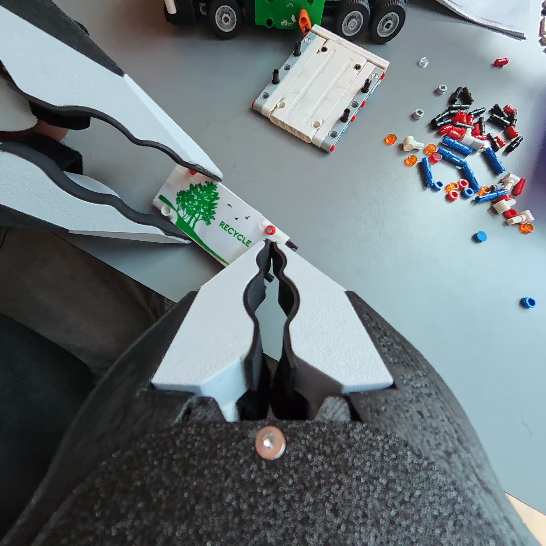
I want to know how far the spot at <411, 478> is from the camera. From where the picture was taken, the spot at <411, 478> is about 4.5 cm away.
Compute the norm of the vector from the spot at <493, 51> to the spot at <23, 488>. The vector from the spot at <493, 51> to the spot at <23, 488> has a length of 52.1 cm.
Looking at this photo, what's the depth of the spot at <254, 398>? The spot at <254, 398> appears at a camera distance of 15.5 cm.
